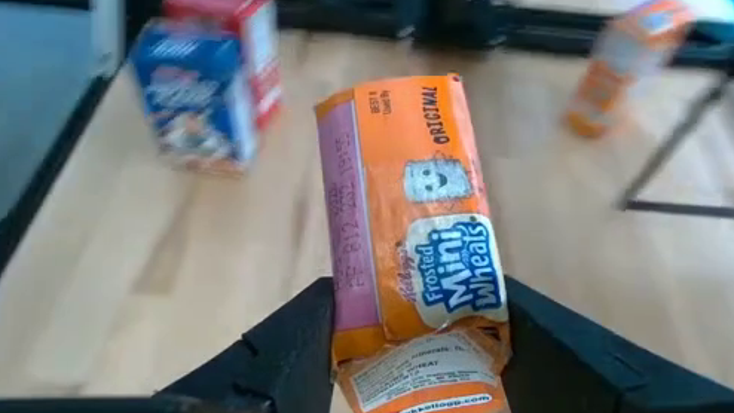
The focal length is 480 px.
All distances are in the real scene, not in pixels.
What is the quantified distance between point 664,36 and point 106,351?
520 mm

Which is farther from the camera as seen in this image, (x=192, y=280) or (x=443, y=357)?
(x=192, y=280)

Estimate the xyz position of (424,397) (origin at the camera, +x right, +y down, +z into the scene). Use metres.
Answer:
(0.012, 0.041, 0.101)

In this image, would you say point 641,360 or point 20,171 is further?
point 20,171

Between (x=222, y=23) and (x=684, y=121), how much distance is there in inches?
19.38

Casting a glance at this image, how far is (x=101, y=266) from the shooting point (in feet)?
1.262

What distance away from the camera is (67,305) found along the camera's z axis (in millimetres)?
364

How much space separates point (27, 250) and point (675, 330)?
526mm

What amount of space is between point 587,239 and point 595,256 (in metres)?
0.017

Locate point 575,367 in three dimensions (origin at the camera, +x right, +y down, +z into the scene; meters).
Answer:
(0.029, 0.023, 0.067)

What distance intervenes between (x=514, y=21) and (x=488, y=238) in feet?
1.895

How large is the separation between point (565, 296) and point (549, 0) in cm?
45.4

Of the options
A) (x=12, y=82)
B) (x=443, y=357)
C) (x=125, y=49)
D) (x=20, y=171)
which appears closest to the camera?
(x=443, y=357)

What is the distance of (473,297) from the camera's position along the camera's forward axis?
0.296ft

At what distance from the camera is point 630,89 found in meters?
0.463

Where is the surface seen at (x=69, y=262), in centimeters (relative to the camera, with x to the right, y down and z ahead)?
(-23.8, 4.5, 38.6)

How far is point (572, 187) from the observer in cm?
46.3

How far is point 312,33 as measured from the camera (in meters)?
0.587

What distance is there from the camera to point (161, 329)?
0.358 meters

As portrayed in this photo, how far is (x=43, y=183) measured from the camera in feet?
1.408

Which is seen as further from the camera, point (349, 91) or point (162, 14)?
point (162, 14)

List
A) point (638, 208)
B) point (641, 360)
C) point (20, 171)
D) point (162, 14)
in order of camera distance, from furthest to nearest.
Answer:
1. point (20, 171)
2. point (162, 14)
3. point (638, 208)
4. point (641, 360)

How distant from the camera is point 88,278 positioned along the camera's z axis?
37.8 centimetres
